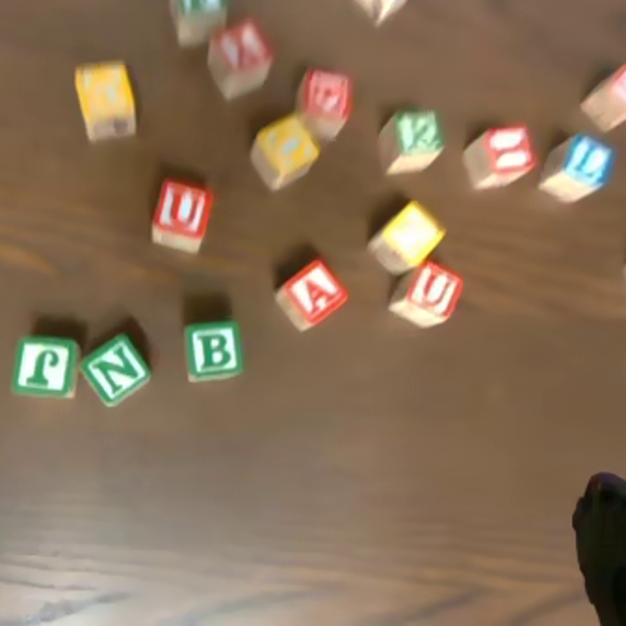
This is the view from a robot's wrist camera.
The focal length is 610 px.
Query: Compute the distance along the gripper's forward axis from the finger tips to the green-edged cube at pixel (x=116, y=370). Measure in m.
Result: 0.207 meters
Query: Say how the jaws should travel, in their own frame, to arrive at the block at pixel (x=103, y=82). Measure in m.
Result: Left by 0.103 meters / up by 0.029 meters / forward by 0.301 meters
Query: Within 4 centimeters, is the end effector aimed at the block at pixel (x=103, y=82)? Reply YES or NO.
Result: NO
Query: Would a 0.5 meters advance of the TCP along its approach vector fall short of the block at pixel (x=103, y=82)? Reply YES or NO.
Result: NO
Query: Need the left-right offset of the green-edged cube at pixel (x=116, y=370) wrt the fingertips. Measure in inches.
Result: Left by 3.5 inches
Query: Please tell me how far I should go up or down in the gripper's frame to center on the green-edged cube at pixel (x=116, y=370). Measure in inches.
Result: Down by 4.3 inches
